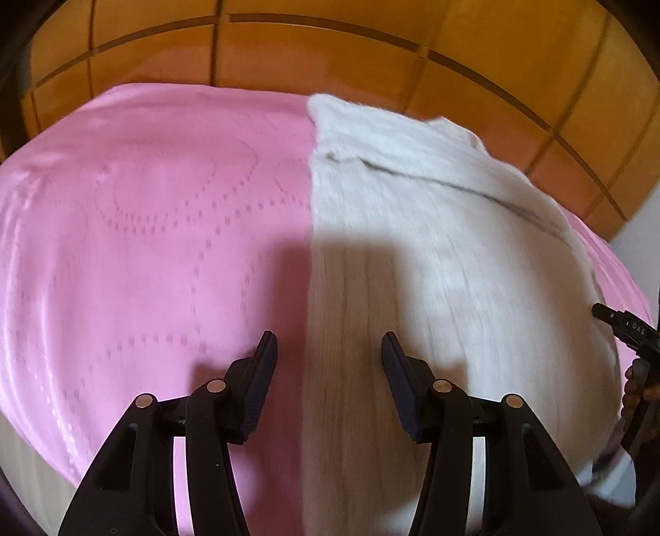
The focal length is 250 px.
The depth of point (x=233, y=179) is 17.6 centimetres.
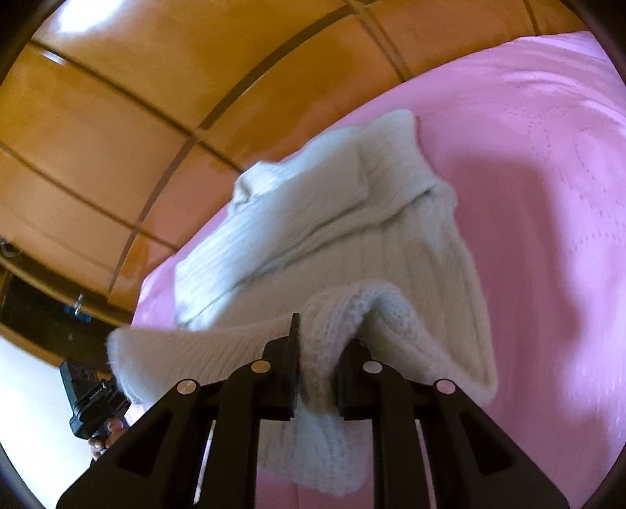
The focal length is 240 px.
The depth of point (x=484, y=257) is 12.9 centimetres.
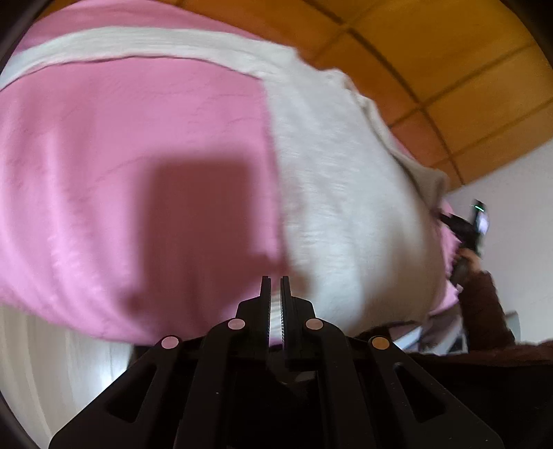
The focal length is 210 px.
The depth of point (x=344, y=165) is 24.1 centimetres.
